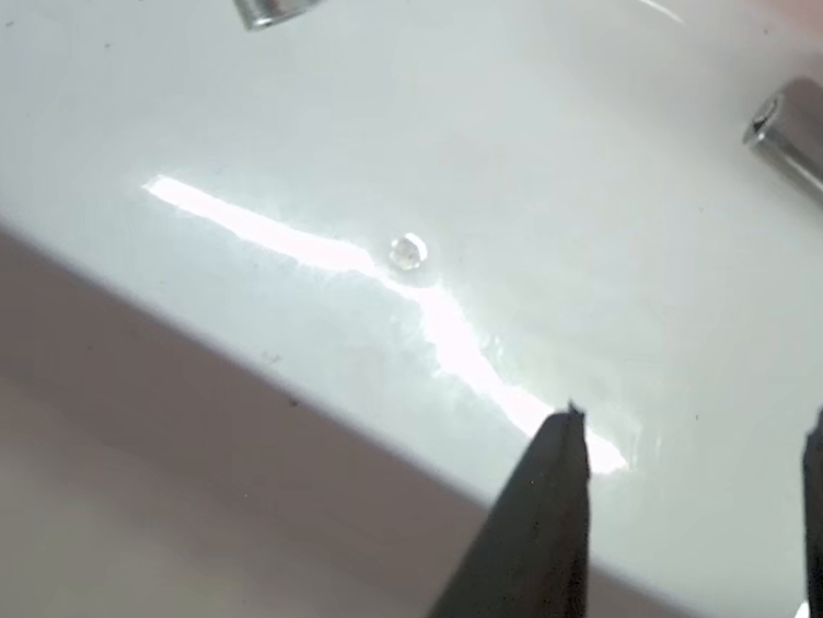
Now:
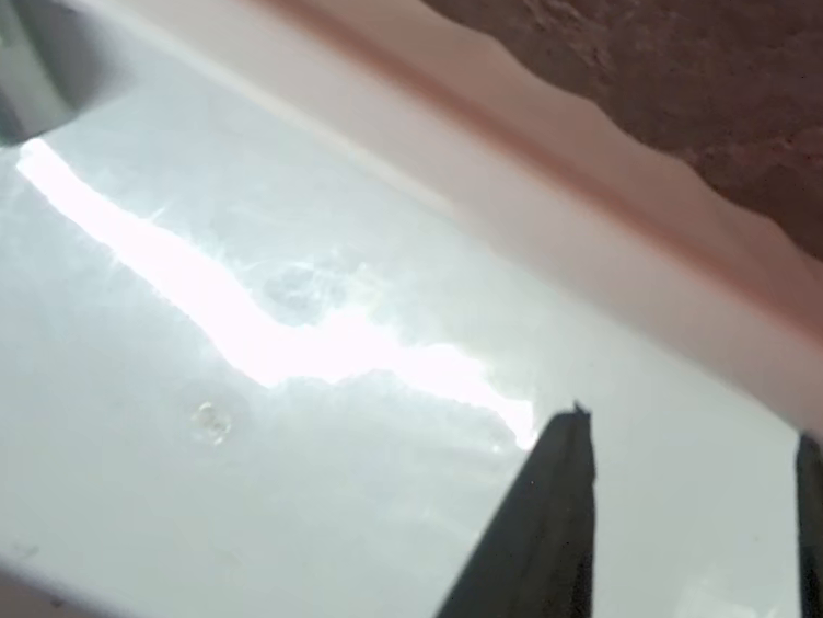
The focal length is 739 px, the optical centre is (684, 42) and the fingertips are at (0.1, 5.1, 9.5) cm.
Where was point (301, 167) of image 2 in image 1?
[473, 45]
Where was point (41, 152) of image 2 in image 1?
[288, 33]
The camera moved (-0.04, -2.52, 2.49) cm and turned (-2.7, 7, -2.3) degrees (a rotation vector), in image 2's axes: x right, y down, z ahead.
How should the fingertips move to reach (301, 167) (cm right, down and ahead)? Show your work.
In image 1: (473, 45)
Lens distortion: small
With the camera's turn undone = (473, 45) rotated by (2.7, -7, 2.3) degrees = (372, -1)
Shift in y = -1 - 167 = -168 px
Pixels from centre = -1 - 42 = -43 px
Depth = (focal length * move down - pixels from centre * move ahead) / shift = (739 * (-2.52) - (-43) * 2.49) / (-168) = (-1862.28 - (-107.07)) / (-168) = -1755.21 / (-168) = 10.4 cm
Right of the camera ~ -5.4 cm
Down from the camera ~ 1.6 cm
Offset = (right, down, depth) - fingertips = (-5.4, 1.6, 10.4) - (0.1, 5.1, 9.5) = (-5.5, -3.5, 0.9) cm
Between the fingers? no
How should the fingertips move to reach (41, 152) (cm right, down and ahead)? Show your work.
In image 1: (288, 33)
Lens distortion: small
With the camera's turn undone = (288, 33) rotated by (2.7, -7, 2.3) degrees = (163, -23)
Shift in y = -23 - 152 = -175 px
Pixels from centre = -23 - 42 = -65 px
Depth = (focal length * move down - pixels from centre * move ahead) / shift = (739 * (-2.52) - (-65) * 2.49) / (-175) = (-1862.28 - (-161.85)) / (-175) = -1700.43 / (-175) = 9.7 cm
Right of the camera = (x - centre x) * depth / focal length = (41 - 684) * 9.7 / 739 = -8.4 cm
Down from the camera = (y - centre y) * depth / focal length = (152 - 42) * 9.7 / 739 = 1.4 cm
Offset = (right, down, depth) - fingertips = (-8.4, 1.4, 9.7) - (0.1, 5.1, 9.5) = (-8.5, -3.7, 0.2) cm
Between the fingers? no
